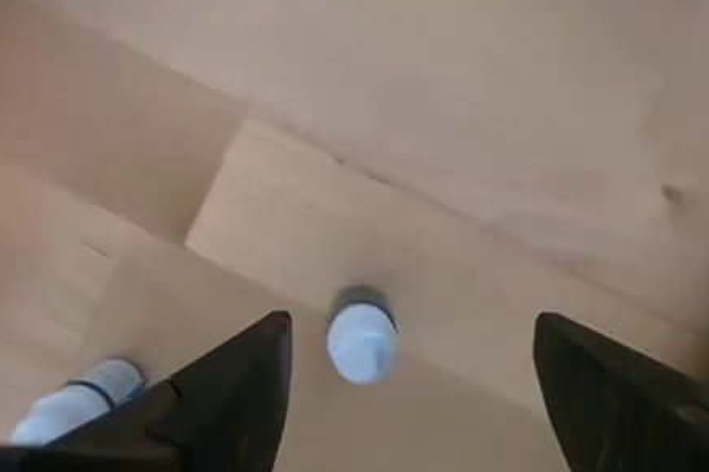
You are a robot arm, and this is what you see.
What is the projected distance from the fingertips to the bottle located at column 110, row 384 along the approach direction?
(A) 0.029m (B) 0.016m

(A) 0.029m

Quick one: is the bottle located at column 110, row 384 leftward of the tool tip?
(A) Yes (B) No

(A) Yes

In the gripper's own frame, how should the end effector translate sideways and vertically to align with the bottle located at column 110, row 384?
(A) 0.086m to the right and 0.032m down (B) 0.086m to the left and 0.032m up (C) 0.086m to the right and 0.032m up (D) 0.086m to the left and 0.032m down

(D) 0.086m to the left and 0.032m down

